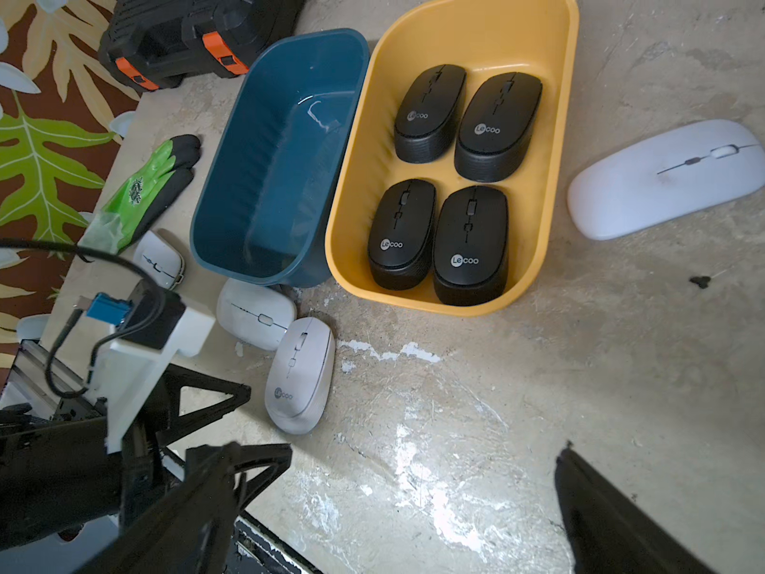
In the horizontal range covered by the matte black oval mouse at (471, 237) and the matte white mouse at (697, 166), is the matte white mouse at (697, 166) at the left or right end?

Right

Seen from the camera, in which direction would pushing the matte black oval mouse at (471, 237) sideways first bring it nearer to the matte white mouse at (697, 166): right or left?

Right

